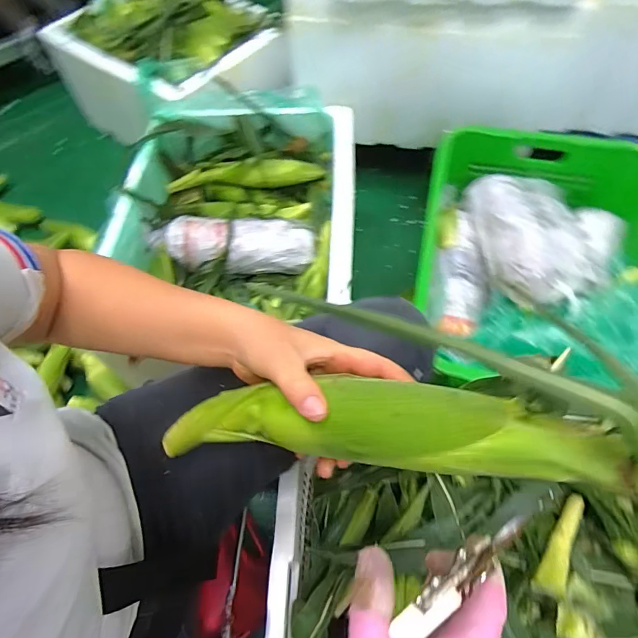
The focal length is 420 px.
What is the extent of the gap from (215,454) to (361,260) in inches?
31.43

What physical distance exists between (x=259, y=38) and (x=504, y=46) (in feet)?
2.144

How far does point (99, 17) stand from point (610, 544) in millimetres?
1718

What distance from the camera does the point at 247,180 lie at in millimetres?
1004

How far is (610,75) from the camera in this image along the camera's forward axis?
37.69 inches

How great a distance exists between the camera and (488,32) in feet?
2.857

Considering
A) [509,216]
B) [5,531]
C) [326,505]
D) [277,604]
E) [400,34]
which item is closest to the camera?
[5,531]

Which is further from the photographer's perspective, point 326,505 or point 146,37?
point 146,37

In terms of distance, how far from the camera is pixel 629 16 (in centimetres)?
85.2

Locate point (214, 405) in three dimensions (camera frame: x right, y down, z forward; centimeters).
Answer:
(-9.0, 7.4, 36.3)

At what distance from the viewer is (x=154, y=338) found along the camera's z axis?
390 millimetres

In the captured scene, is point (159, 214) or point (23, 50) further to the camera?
point (23, 50)

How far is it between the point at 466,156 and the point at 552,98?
0.298 metres

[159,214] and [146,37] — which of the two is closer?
[159,214]

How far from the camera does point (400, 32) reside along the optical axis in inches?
35.04

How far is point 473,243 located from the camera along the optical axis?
2.728ft

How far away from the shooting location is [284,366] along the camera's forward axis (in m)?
0.303

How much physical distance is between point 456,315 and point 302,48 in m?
0.721

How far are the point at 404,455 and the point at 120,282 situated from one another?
0.970 ft

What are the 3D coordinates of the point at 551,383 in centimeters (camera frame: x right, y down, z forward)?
(10.5, 2.9, 19.2)

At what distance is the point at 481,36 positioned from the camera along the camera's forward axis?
88.2 cm

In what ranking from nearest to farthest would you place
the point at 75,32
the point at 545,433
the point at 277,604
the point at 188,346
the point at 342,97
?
1. the point at 545,433
2. the point at 188,346
3. the point at 277,604
4. the point at 342,97
5. the point at 75,32

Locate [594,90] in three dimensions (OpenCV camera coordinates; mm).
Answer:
(648, -538, 996)
